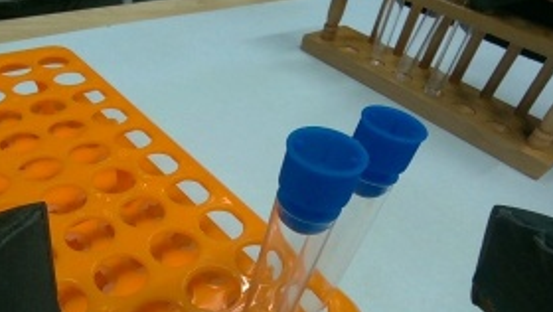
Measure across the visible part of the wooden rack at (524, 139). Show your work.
True span ≈ 8.6 cm
Edge pixels: (445, 127), (485, 13)
Span in the image = sqrt((485 - 445)^2 + (127 - 13)^2) = 121 px
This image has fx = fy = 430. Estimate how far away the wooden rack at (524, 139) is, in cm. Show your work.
Depth = focal length * true span / span in the image = 430 * 8.6 / 121 = 30.6 cm
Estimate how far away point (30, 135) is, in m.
0.200
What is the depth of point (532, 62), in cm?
48.7
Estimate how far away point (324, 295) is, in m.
0.143
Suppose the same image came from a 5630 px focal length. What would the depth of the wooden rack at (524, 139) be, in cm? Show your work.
Depth = focal length * true span / span in the image = 5630 * 8.6 / 121 = 400.1 cm
